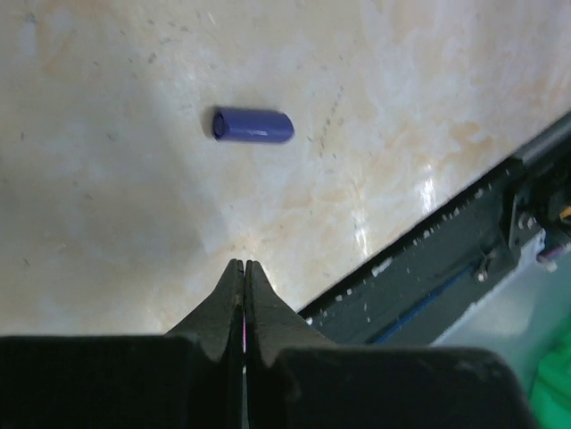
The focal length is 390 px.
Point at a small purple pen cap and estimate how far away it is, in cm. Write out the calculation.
Pixel: (254, 125)
Opposite edges: (212, 122), (292, 128)
Size in pixels = sqrt((292 - 212)^2 + (128 - 122)^2) = 80 px
True size: about 3.2 cm
Distance from the camera = focal length * true size / size in pixels = 390 * 3.2 / 80 = 15.6 cm
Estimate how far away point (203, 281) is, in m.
0.173
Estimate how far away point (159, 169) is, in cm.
14.1
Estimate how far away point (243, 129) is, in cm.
14.1
